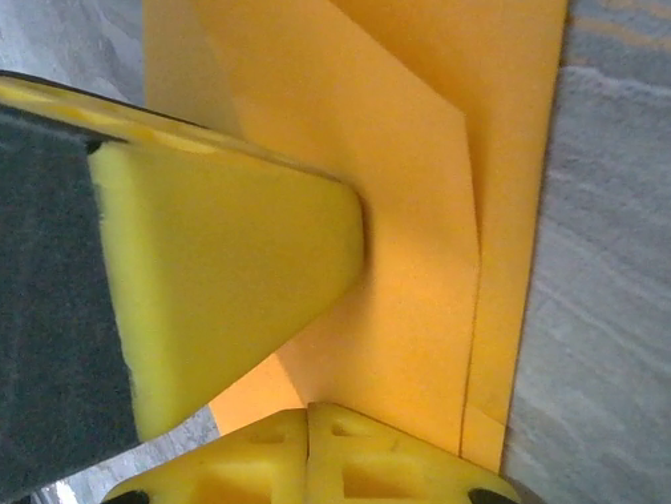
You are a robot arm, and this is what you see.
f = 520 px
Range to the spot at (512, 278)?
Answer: approximately 6.7 cm
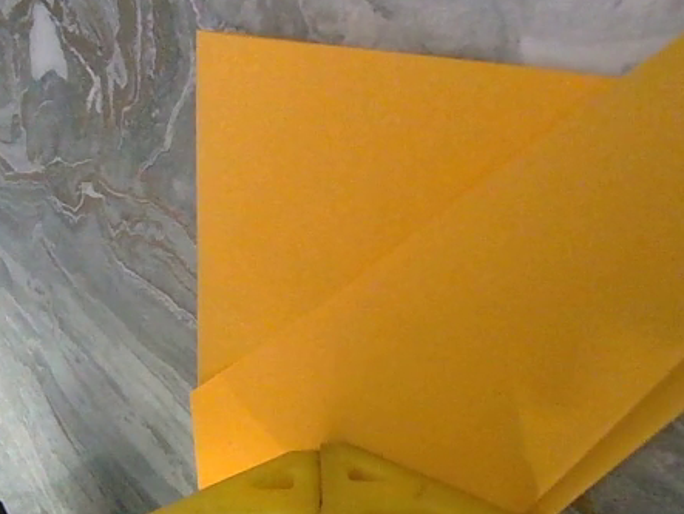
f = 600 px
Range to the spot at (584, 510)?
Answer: approximately 6.8 cm
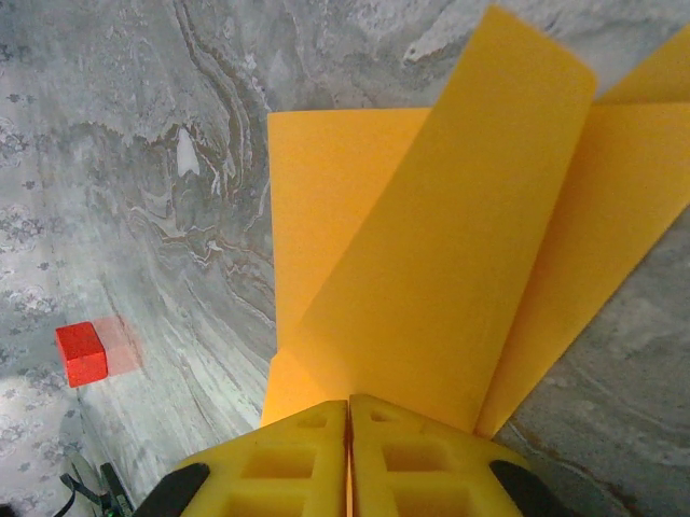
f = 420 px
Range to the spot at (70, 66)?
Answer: approximately 29.5 cm
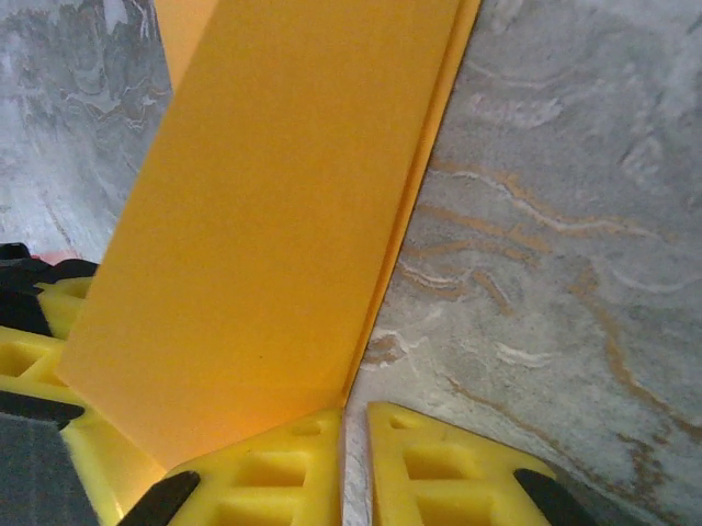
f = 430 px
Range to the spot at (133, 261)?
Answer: approximately 6.9 cm
